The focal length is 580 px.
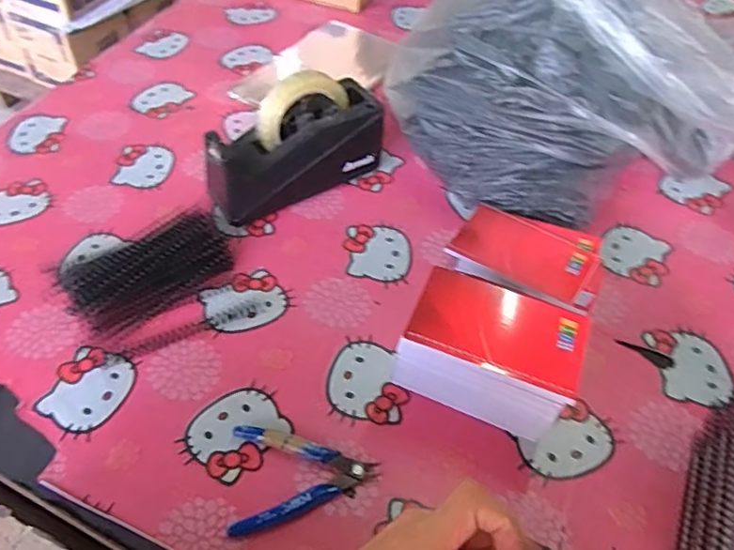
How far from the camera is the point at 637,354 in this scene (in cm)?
56.7

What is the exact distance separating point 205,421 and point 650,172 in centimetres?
60.9

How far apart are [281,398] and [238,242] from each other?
195mm

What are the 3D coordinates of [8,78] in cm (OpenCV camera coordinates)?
(-146.7, -80.6, 230.8)

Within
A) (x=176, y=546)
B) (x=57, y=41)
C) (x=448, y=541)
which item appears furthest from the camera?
(x=57, y=41)

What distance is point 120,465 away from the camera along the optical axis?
0.47m

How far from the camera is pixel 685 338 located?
0.58 meters

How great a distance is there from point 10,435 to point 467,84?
21.81 inches

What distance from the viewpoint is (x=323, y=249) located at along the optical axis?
637mm

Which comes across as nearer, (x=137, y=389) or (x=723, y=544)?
(x=723, y=544)

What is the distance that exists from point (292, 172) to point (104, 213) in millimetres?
227

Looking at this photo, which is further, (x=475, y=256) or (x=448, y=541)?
(x=475, y=256)

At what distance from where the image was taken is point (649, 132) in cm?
64.2

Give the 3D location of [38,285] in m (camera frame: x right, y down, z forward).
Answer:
(-0.344, 0.011, 0.591)

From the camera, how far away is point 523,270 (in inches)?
22.68

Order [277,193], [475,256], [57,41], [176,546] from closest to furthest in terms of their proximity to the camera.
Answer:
[176,546], [475,256], [277,193], [57,41]

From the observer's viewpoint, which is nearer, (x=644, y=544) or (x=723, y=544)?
(x=723, y=544)

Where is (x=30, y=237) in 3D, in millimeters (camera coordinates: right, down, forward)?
(-380, -42, 636)

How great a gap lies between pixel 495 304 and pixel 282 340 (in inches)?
8.20

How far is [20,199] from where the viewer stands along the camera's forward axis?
2.204 ft

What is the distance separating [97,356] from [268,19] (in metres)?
0.70

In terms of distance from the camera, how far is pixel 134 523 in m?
0.45

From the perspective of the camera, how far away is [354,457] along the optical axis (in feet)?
1.58
